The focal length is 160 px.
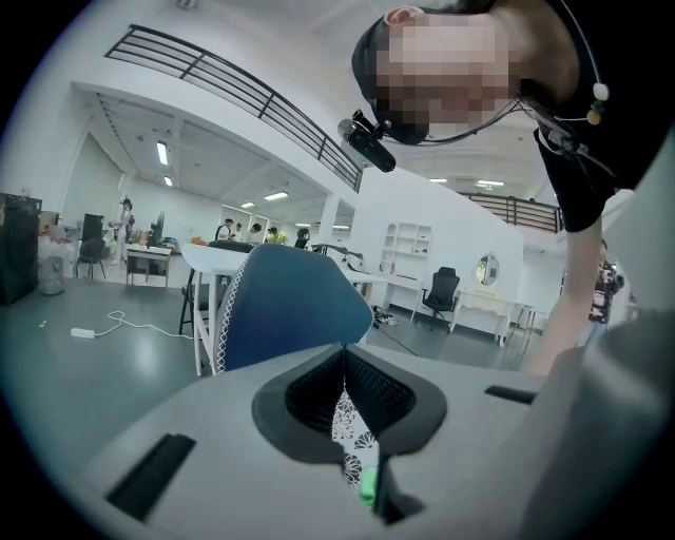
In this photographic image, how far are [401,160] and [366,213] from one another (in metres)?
4.176

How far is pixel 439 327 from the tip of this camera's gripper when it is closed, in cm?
307.7

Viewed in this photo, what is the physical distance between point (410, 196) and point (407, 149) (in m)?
3.771

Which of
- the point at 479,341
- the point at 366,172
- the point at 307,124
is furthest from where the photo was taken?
the point at 366,172

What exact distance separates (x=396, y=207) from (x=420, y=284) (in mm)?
1777

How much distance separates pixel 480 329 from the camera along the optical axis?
228.2 cm

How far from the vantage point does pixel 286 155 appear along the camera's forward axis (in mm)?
2302

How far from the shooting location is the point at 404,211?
320.1 centimetres

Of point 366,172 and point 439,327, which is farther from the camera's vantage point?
point 366,172

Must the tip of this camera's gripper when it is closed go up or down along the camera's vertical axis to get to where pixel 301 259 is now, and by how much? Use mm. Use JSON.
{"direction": "up", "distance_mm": 71}

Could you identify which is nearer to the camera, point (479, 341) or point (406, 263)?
point (479, 341)

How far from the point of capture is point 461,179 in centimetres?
534.4

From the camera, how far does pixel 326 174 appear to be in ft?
10.128

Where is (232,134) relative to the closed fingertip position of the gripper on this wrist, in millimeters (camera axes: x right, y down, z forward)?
(-1517, -1942, 1484)

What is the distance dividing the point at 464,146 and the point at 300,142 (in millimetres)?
5688

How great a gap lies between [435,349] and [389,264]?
1.897 m

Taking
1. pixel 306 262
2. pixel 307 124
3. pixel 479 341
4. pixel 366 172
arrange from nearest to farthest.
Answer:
pixel 306 262 → pixel 479 341 → pixel 307 124 → pixel 366 172

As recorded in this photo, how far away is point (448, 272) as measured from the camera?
8.501ft

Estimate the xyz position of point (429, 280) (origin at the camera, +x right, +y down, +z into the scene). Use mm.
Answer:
(1749, 240, 2830)

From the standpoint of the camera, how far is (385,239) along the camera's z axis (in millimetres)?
3289

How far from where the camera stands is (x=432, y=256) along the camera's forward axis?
2.829 m

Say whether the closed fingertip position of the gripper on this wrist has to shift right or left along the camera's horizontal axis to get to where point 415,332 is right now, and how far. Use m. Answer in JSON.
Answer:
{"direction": "right", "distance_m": 1.112}

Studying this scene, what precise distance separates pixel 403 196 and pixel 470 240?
1.690m

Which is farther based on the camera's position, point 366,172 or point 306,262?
point 366,172

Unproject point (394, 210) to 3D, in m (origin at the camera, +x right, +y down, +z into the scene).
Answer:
(1.241, -1.280, 3.326)

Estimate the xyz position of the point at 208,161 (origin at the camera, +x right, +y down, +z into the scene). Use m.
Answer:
(-2.981, -2.415, 2.599)

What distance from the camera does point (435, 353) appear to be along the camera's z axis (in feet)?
5.235
